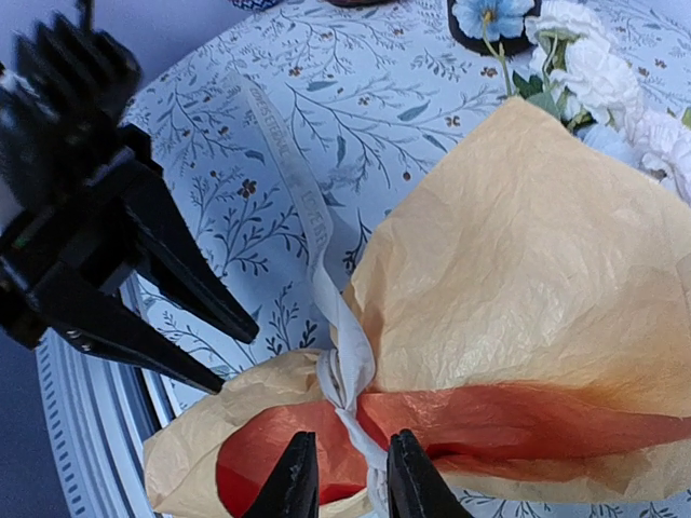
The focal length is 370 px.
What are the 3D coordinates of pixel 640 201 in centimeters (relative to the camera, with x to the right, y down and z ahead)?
(11.3, -2.1, 10.9)

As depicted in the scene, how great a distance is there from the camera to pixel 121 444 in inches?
9.05

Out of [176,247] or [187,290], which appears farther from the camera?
[187,290]

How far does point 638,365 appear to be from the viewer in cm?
9.8

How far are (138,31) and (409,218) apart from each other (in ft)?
1.830

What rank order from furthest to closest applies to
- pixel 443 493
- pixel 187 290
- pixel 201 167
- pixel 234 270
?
pixel 201 167 > pixel 234 270 > pixel 187 290 > pixel 443 493

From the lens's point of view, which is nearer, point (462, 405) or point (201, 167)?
point (462, 405)

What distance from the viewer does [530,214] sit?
14.2 cm

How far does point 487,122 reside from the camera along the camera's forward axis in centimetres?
19.3

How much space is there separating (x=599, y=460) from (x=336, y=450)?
11.4 centimetres

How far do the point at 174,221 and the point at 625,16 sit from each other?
0.536 metres

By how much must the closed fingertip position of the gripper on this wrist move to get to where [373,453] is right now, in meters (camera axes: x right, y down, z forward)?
(0.009, 0.029, 0.042)

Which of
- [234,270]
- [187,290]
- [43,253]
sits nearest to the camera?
[43,253]

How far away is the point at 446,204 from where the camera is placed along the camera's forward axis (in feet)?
0.625

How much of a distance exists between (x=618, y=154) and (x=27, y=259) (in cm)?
28.0

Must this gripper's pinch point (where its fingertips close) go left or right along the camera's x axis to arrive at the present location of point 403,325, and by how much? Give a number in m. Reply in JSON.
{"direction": "right", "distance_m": 0.024}

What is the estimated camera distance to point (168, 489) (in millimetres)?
172

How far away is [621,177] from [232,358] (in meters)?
0.249

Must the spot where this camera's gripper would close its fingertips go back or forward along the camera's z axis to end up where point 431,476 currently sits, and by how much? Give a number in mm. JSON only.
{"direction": "back", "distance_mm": 26}

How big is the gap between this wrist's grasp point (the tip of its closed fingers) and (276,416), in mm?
60

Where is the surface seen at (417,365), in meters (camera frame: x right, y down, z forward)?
(0.029, 0.045, 0.145)

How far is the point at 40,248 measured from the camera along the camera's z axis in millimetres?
96

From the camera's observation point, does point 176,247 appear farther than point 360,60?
No

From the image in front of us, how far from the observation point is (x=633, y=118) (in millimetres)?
154

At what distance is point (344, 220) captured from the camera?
26.6 cm

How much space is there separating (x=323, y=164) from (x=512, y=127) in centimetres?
16.3

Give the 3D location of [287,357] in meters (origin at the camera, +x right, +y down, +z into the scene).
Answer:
(-0.031, 0.052, 0.182)
